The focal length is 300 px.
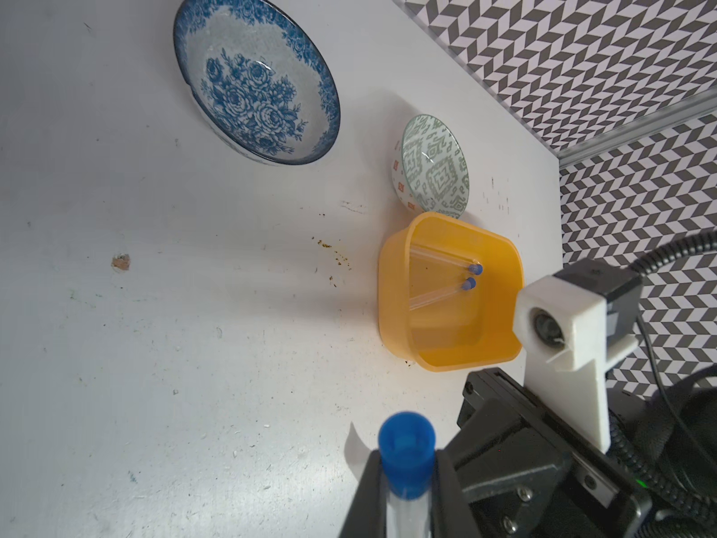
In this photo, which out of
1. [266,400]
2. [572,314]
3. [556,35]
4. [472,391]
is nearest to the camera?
[572,314]

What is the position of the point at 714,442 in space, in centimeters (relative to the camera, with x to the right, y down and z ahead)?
(17.9, 8.1, 12.7)

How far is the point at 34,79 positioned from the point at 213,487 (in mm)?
293

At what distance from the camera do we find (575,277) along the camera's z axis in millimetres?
124

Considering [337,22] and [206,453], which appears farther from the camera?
[337,22]

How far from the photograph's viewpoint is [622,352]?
0.406ft

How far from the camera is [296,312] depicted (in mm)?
304

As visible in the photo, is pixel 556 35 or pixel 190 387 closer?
pixel 190 387

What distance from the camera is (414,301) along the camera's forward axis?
39.7 cm

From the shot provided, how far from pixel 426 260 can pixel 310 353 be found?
8.10 inches

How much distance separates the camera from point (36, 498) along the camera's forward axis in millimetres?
197

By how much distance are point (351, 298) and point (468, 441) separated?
0.218 metres

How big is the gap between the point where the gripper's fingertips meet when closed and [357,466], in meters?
0.275

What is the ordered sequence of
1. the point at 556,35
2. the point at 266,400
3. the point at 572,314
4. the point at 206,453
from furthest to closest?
1. the point at 556,35
2. the point at 266,400
3. the point at 206,453
4. the point at 572,314

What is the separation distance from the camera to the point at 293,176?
322mm

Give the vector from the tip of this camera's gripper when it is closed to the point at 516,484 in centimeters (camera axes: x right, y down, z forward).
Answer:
(6.0, 3.5, 3.2)

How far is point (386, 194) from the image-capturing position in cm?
39.4

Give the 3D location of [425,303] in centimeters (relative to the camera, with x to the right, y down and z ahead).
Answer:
(9.5, 4.6, 41.0)

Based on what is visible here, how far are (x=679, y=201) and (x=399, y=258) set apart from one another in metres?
0.691

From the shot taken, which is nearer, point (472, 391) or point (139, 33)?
point (472, 391)

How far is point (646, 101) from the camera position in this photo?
1.931ft

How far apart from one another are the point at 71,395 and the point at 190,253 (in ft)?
0.366

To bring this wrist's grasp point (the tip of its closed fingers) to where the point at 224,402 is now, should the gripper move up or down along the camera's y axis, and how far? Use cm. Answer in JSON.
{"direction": "down", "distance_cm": 5.0}

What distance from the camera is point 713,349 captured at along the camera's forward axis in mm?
515

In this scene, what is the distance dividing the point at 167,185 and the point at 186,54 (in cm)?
8.9

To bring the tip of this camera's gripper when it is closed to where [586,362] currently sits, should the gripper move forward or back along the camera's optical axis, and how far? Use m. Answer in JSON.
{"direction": "forward", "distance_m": 0.024}

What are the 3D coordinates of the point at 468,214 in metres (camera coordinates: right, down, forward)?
(0.190, -0.084, 0.498)
